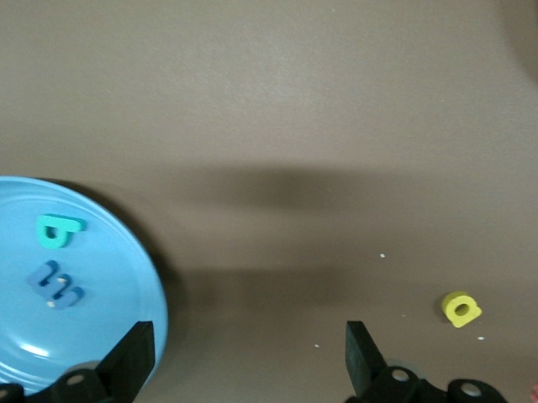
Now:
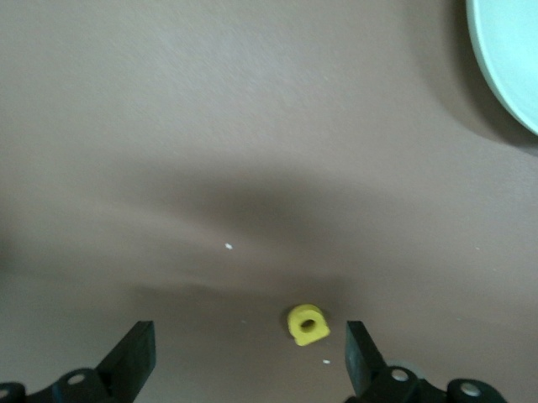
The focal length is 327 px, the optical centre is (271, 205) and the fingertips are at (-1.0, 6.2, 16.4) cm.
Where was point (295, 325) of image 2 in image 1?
[451, 310]
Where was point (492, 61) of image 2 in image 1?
out of view
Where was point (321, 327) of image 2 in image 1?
[474, 308]
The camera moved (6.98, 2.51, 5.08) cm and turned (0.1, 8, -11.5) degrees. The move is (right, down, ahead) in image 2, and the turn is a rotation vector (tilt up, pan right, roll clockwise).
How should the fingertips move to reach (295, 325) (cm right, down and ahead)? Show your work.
Match in image 1: (451, 310)
Lens distortion: small
With the camera's turn undone = (451, 310) rotated by (-0.1, -8, 11.5) degrees = (373, 332)
Shift in x = 373 - 295 = 78 px
Pixels from centre = 373 - 271 = 102 px
Depth = (focal length × move right - pixels from centre × move ahead) / shift = (327 × 6.98 - 102 × 5.08) / 78 = (2282.46 - 518.16) / 78 = 1764.3 / 78 = 22.6 cm
Right of the camera = (x - centre x) × depth / focal length = (295 - 271) × 22.6 / 327 = 1.7 cm
Down from the camera = (y - centre y) × depth / focal length = (325 - 205) × 22.6 / 327 = 8.3 cm
Offset = (right, down, depth) - fingertips = (1.7, 8.3, 22.6) - (-1.0, 6.2, 16.4) = (2.7, 2.1, 6.2) cm
Would the fingertips close on that exact spot? no
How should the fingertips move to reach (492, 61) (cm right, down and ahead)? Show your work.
Match in image 1: out of view, so can't triangulate
Depth ≈ 17.7 cm
Right of the camera ≈ 12.1 cm
Down from the camera ≈ -7.9 cm
Offset = (right, down, depth) - fingertips = (12.1, -7.9, 17.7) - (-1.0, 6.2, 16.4) = (13.1, -14.1, 1.3) cm
Would the fingertips close on that exact spot? no
